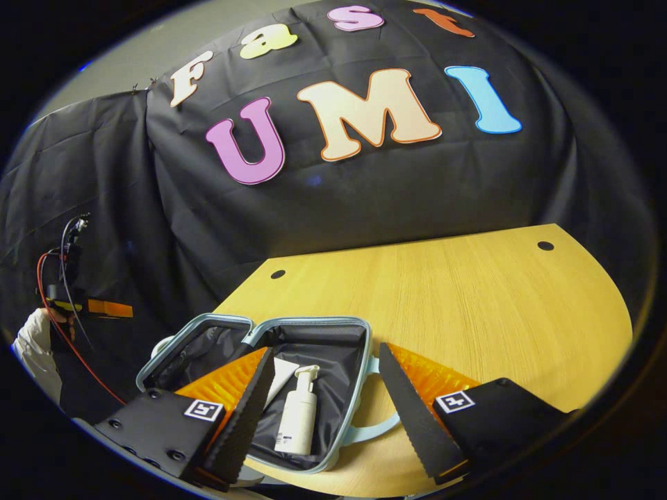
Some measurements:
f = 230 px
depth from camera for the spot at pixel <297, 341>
Depth: 0.383m.
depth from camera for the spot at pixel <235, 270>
Depth: 0.898m.
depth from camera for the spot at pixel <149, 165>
Depth: 0.689m.
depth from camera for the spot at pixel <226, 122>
Depth: 0.609m.
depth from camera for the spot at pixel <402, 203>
Depth: 0.643m.
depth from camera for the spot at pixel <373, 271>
Depth: 0.610m.
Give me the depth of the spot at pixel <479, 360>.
Depth: 0.259m.
